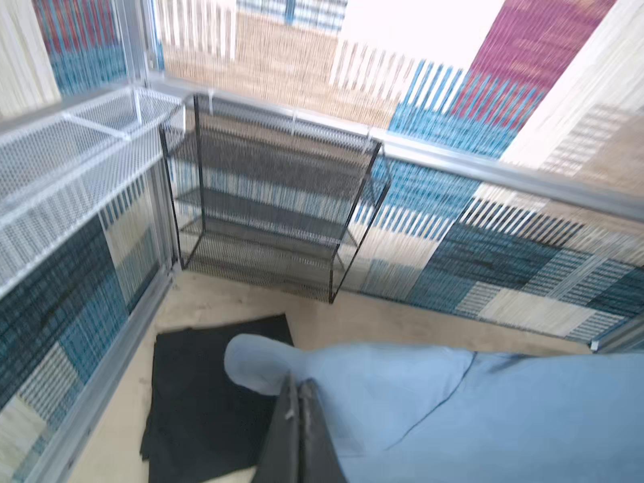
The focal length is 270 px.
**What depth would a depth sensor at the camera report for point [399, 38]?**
15.8 inches

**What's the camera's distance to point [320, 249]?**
25.4 inches

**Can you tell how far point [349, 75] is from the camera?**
17.1 inches

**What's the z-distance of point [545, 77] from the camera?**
17.0 inches

